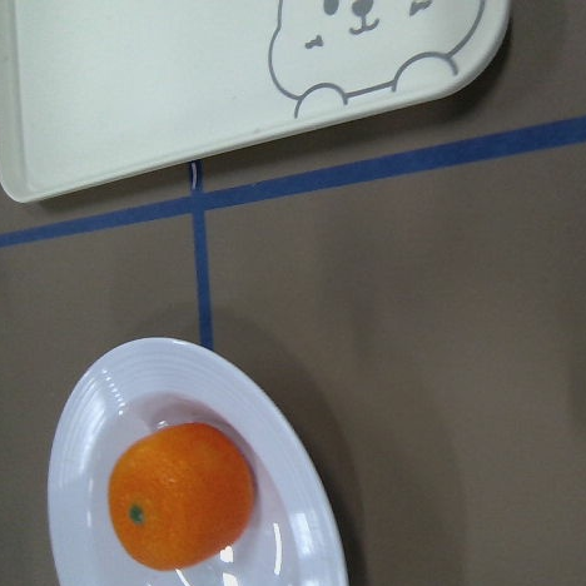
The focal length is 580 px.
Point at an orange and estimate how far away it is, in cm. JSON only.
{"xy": [180, 491], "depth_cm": 26.7}
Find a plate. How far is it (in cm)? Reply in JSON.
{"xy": [150, 385], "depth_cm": 30.8}
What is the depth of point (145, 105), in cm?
34.1
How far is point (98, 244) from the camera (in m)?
0.375
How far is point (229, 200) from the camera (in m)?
0.321
